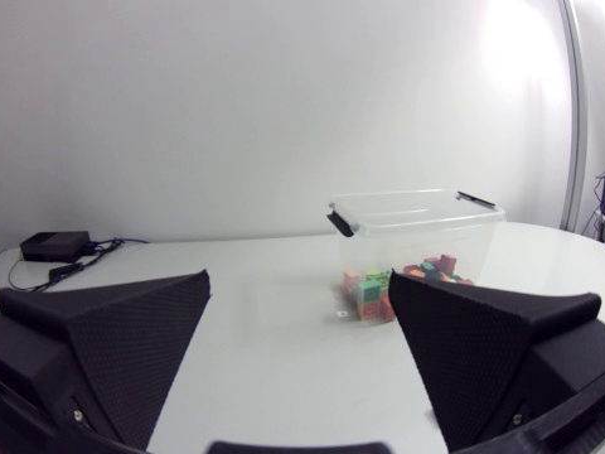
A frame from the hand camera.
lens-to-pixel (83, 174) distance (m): 0.67
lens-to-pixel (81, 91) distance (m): 0.59
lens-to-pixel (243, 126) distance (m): 0.71
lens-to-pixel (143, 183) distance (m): 0.72
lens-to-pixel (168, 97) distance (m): 0.65
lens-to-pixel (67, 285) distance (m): 0.49
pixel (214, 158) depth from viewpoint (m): 0.73
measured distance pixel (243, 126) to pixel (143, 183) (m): 0.33
